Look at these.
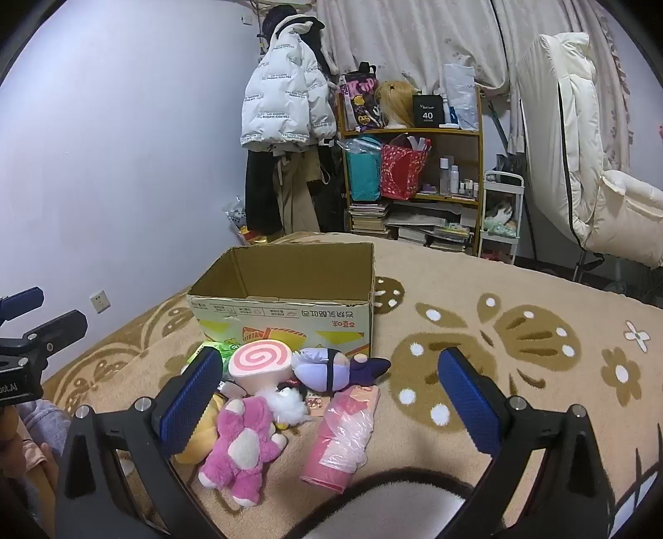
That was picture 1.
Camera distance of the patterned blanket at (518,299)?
approx. 38.6 centimeters
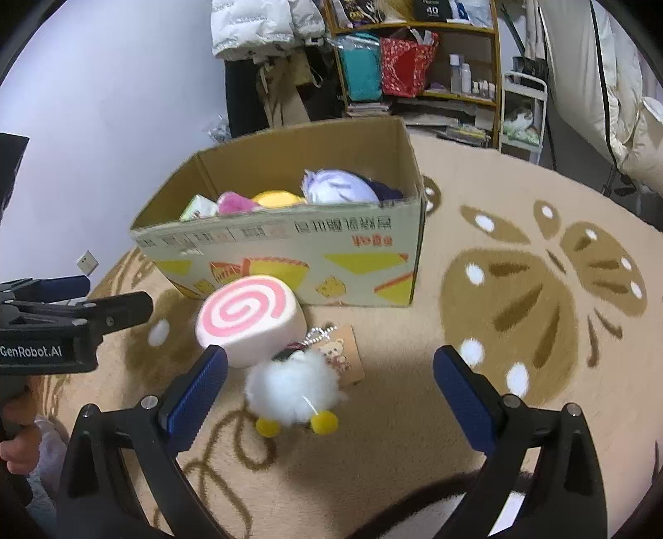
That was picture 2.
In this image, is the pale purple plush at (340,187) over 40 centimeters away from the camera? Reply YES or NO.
NO
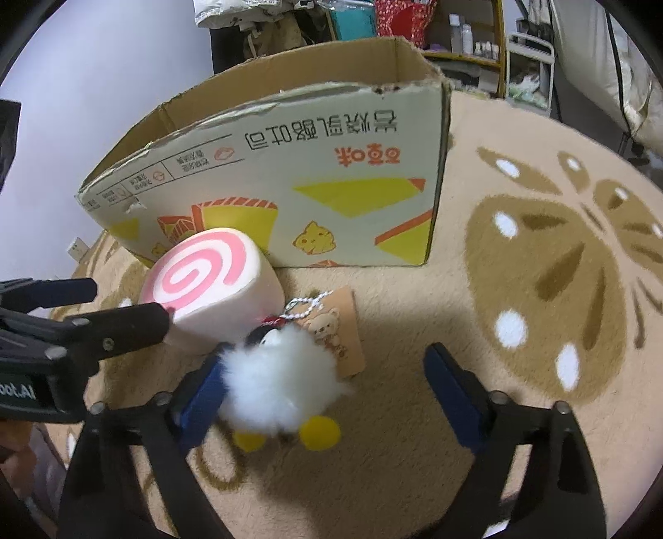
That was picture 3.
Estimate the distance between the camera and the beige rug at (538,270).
approx. 12.6 centimeters
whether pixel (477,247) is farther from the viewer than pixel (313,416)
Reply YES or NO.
YES
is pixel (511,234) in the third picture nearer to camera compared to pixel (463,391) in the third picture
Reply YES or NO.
NO
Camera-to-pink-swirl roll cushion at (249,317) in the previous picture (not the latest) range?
approx. 17.0 centimeters
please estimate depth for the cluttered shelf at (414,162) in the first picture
approx. 100.6 centimeters
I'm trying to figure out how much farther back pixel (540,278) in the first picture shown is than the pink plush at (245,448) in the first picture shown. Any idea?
approx. 24.8 centimeters
